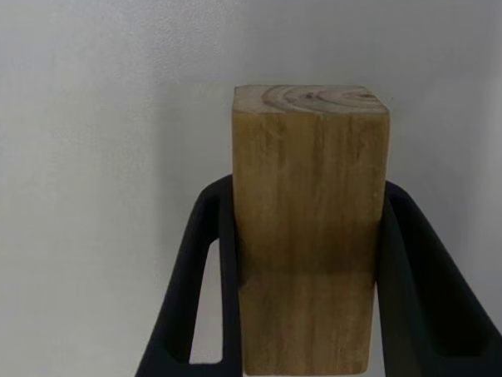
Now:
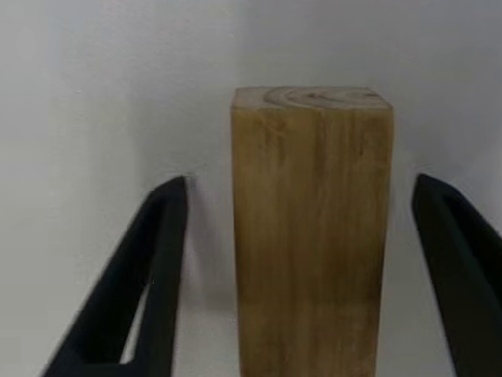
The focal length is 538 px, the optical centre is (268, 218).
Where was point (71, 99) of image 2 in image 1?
[81, 92]
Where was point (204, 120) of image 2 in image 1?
[208, 113]
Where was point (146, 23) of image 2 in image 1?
[154, 20]
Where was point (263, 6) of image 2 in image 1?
[266, 5]
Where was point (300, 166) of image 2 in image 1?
moved
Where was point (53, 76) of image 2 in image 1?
[64, 70]
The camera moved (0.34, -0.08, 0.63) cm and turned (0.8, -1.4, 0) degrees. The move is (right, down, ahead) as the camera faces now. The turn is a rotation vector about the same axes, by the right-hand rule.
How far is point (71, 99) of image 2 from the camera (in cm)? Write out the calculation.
In image 1: (81, 92)
Lens distortion: small
Corrected for the turn = (81, 92) rotated by (-0.8, 1.4, 0) degrees = (96, 101)
Parallax in x = 96 - 71 = 25 px
Pixels from centre = 96 - 268 = -172 px
Depth = (focal length * move right - pixels from centre * move ahead) / parallax = (538 * 0.34 - (-172) * 0.63) / 25 = (182.92 - (-108.36)) / 25 = 291.28 / 25 = 11.7 cm
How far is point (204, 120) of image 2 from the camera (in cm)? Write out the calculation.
In image 1: (208, 113)
Lens distortion: small
Corrected for the turn = (208, 113) rotated by (-0.8, 1.4, 0) degrees = (221, 121)
Parallax in x = 221 - 204 = 17 px
Pixels from centre = 221 - 268 = -47 px
Depth = (focal length * move right - pixels from centre * move ahead) / parallax = (538 * 0.34 - (-47) * 0.63) / 17 = (182.92 - (-29.61)) / 17 = 212.53 / 17 = 12.5 cm
